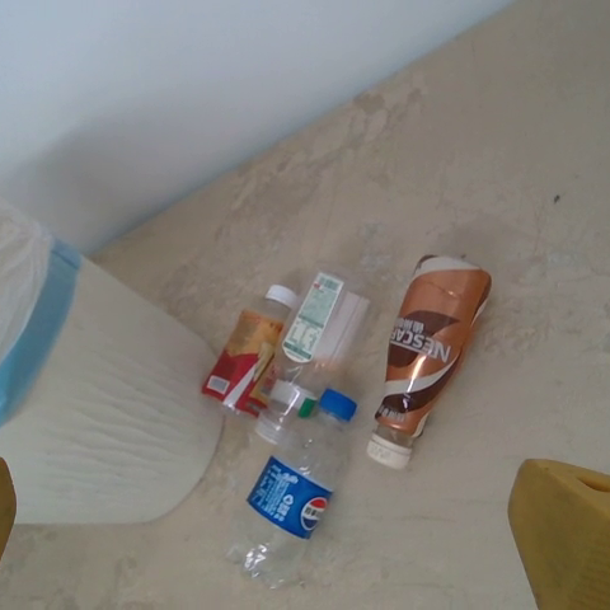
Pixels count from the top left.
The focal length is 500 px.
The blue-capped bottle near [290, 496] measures 57 millimetres across.
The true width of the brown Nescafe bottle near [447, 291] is 48 millimetres.
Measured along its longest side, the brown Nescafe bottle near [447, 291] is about 162 millimetres.
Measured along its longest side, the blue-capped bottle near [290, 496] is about 152 millimetres.
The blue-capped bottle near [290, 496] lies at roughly 378 millimetres from the camera.
